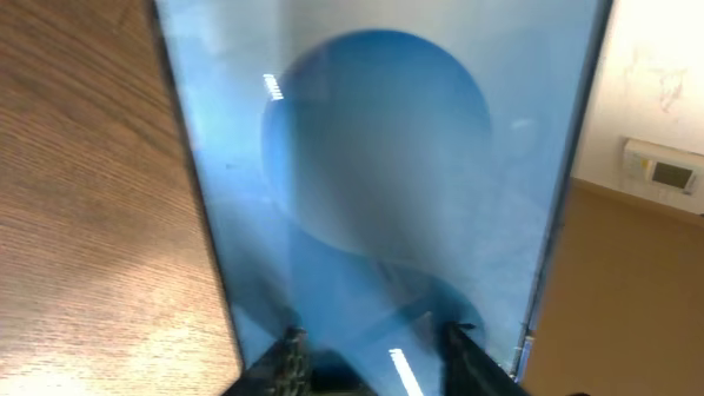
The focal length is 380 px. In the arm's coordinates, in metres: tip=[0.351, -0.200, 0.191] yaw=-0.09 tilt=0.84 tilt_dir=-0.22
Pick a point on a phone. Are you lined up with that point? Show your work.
Phone: pixel (380, 116)
Going straight down, the gripper lands at: (374, 348)
Error right in the image ≈ 0.008 m
Error up in the image ≈ 0.055 m
Image right, in the arm's axes = (cos(yaw), sin(yaw)) = (cos(-0.09), sin(-0.09)) = (0.996, -0.090)
Image up, in the arm's axes = (-sin(yaw), cos(yaw)) = (0.090, 0.996)
Move = error right · image right + error up · image up = 0.008 · (0.996, -0.090) + 0.055 · (0.090, 0.996) = (0.013, 0.054) m
Target = tip + move = (0.351, -0.200) + (0.013, 0.054) = (0.364, -0.146) m
Length of the move = √(0.013² + 0.054²) = 0.056 m
Lined up (within 0.02 m)? 0.056 ≥ 0.02, so no
